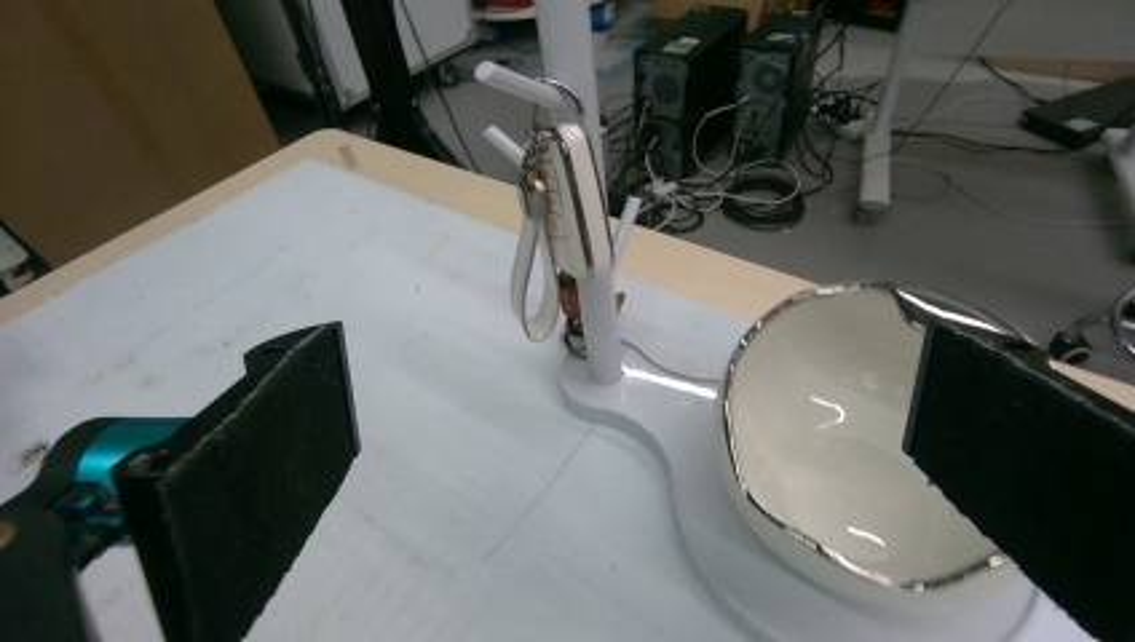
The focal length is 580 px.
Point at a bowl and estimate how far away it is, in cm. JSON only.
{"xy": [836, 501], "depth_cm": 27.0}
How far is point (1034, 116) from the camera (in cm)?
164.9
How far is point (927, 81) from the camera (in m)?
1.96
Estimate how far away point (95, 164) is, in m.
1.61
